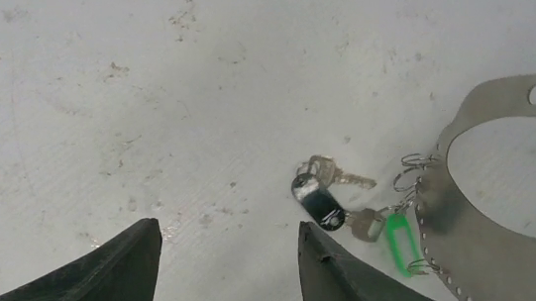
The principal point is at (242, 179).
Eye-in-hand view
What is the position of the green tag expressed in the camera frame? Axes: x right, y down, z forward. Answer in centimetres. (11.7, 3.3, 32.2)
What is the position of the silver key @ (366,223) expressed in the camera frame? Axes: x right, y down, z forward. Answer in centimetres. (9.3, 3.3, 32.1)
